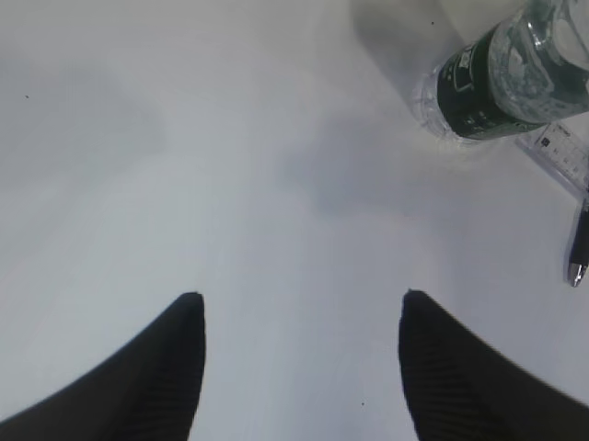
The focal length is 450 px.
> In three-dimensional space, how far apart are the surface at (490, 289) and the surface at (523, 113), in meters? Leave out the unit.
0.138
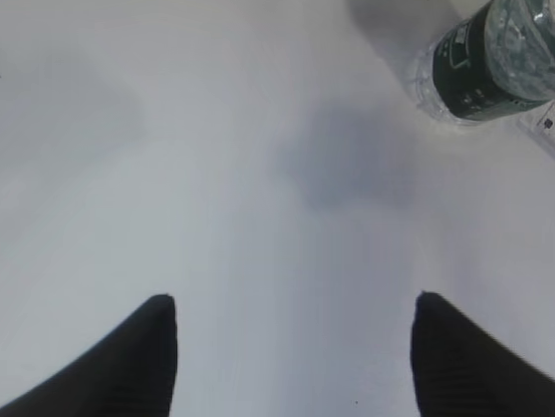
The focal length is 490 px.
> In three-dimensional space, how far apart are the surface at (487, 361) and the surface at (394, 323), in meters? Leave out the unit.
0.230
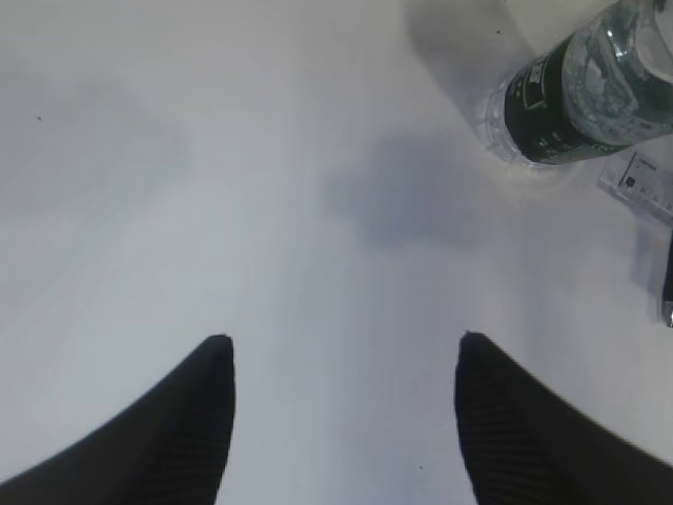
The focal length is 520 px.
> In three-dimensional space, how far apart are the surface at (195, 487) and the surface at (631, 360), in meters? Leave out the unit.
0.299
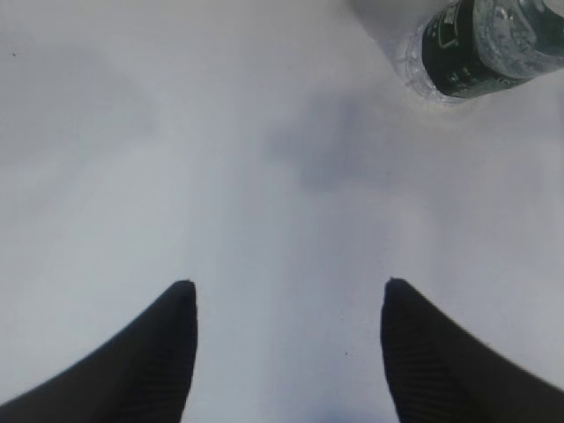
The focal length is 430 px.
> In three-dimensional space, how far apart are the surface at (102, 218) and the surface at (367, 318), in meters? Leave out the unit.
0.180
